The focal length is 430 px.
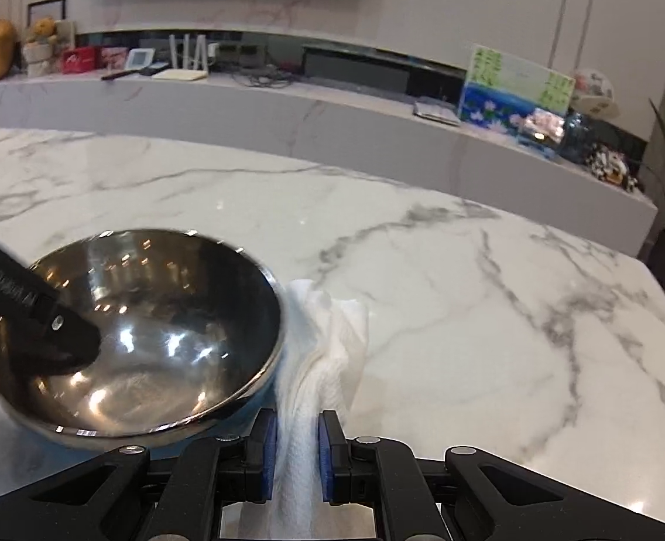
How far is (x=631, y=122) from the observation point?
4.297 feet

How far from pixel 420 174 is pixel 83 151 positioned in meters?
1.10

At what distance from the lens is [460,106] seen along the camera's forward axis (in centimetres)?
146.3

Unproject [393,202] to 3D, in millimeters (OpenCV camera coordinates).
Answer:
(65, -73, 467)

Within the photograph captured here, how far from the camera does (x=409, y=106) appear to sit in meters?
1.47

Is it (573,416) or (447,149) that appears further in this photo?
(447,149)

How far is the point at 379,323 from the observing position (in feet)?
0.96

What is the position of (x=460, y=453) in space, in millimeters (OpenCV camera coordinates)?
(29, 39, 88)

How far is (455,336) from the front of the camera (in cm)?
29.3

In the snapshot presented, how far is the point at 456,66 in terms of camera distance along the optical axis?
141.2 cm

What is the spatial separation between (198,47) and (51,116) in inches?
27.97

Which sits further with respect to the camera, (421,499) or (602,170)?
(602,170)

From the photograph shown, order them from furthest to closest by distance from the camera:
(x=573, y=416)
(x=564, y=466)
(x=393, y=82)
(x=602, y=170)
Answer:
(x=393, y=82), (x=602, y=170), (x=573, y=416), (x=564, y=466)

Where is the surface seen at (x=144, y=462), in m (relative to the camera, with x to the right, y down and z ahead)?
(-0.038, 0.039, 0.077)

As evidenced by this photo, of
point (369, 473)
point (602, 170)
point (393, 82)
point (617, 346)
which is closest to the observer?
point (369, 473)

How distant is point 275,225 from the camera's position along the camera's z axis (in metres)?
0.38

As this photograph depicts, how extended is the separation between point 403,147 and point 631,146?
917mm

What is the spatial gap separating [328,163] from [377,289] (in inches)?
46.42

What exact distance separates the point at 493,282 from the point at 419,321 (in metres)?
0.10

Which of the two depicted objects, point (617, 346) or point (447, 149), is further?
point (447, 149)

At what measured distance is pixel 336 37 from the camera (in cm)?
144.5

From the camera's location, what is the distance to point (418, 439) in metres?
0.22

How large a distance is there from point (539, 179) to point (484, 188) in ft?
0.62
